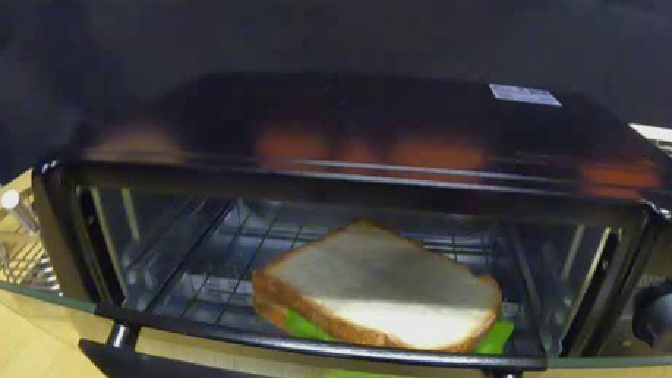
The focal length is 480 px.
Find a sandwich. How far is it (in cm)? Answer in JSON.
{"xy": [375, 287], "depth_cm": 22.1}
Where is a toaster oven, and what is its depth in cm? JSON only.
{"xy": [397, 173], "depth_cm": 16.7}
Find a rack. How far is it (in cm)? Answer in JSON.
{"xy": [223, 260], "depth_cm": 32.9}
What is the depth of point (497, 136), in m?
0.210
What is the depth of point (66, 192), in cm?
17.9
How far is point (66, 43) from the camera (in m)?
0.636
